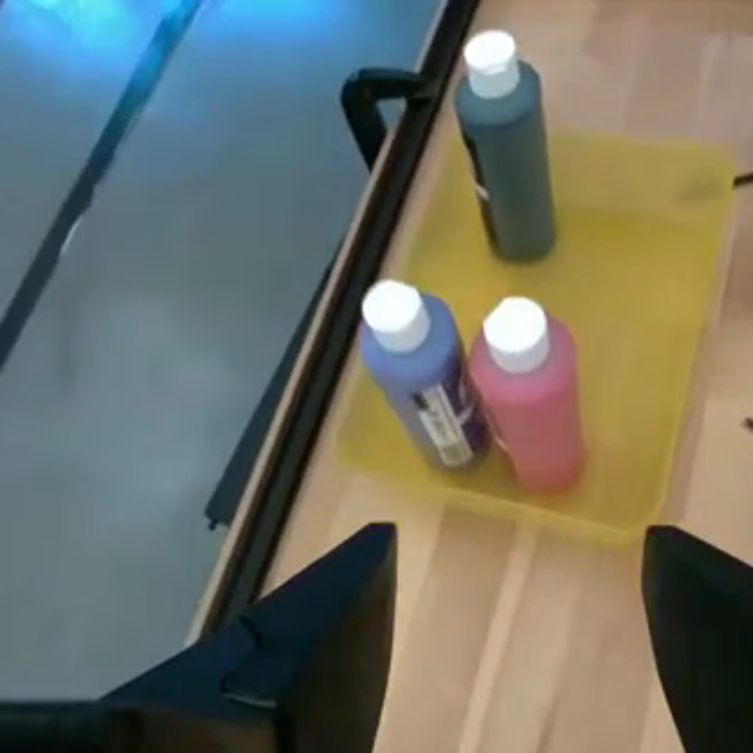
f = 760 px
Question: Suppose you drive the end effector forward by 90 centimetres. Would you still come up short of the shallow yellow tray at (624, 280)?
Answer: No.

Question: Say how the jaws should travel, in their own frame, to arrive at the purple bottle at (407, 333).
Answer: 3.0 centimetres left, 2.2 centimetres down, 24.1 centimetres forward.

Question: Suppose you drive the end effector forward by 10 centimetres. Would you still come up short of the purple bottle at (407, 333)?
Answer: Yes.

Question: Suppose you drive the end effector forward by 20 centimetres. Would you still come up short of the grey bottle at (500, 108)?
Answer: Yes.

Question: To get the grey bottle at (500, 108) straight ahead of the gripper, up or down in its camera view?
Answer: Up.

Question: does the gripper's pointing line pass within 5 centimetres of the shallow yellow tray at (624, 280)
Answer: No.

